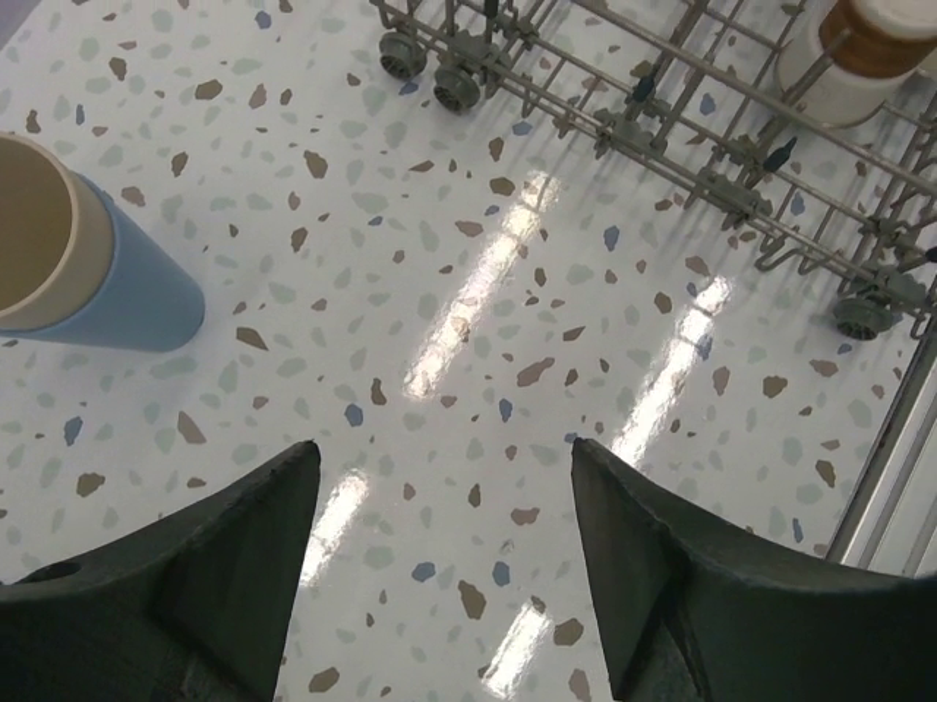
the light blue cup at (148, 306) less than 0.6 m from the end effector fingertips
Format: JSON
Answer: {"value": true}
